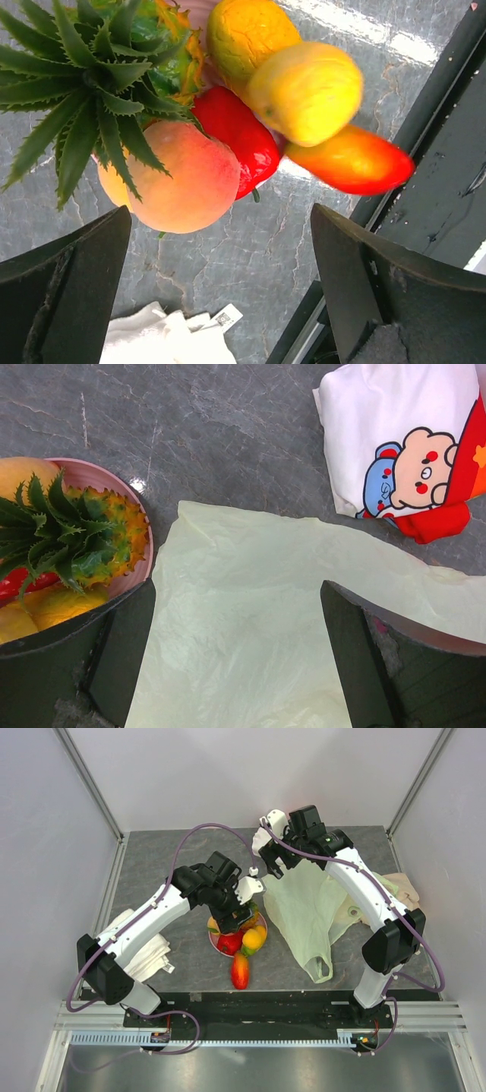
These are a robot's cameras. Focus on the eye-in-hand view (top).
To line up with the pineapple at (95, 70), the gripper must shift left.
In this image, the depth of the pineapple at (95, 70) is roughly 149mm.
Relative to the end effector, the yellow fruit at (306, 91) falls on the right.
The approach-axis offset between the TCP and the yellow fruit at (306, 91) is 74mm.
